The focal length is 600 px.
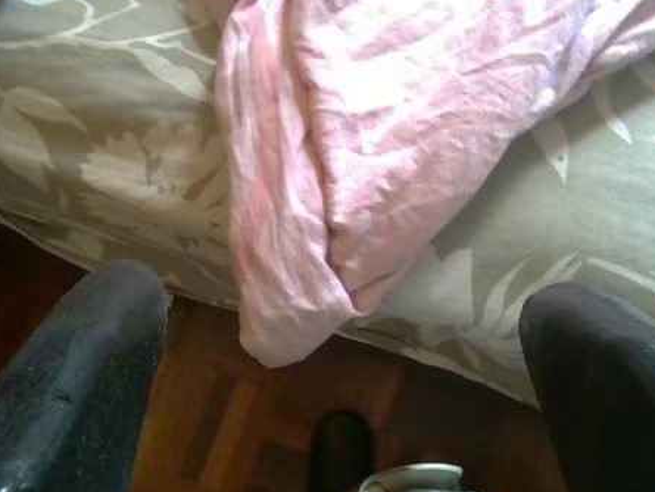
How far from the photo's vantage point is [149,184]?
28.0 cm

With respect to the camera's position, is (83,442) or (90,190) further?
(90,190)

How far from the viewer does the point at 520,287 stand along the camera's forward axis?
28.4 centimetres

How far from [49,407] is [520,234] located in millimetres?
252

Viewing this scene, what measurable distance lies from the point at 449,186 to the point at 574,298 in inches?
5.53

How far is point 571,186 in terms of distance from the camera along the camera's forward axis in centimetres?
28.1

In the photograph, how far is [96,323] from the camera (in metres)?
0.074

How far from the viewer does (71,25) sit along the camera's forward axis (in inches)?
10.81

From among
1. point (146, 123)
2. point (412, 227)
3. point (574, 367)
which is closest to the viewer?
point (574, 367)

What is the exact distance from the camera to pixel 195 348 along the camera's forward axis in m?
0.679

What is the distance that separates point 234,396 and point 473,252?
46.2 cm

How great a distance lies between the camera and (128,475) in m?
0.081

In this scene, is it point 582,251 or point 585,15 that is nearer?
point 585,15

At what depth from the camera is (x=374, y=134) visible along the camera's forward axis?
9.32 inches

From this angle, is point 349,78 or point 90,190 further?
point 90,190

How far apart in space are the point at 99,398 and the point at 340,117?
0.609ft

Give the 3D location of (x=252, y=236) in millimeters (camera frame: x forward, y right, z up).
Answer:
(234, -30, 3)

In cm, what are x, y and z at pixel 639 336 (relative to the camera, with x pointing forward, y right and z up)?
(7.6, 4.0, -1.2)

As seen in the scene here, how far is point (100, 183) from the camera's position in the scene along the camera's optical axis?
288 millimetres

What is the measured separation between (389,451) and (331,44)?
541mm

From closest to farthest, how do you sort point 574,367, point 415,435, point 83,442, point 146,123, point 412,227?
point 83,442 → point 574,367 → point 412,227 → point 146,123 → point 415,435

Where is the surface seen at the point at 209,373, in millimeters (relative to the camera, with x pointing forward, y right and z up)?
(676, -138, -149)

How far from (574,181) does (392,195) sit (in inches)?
4.05
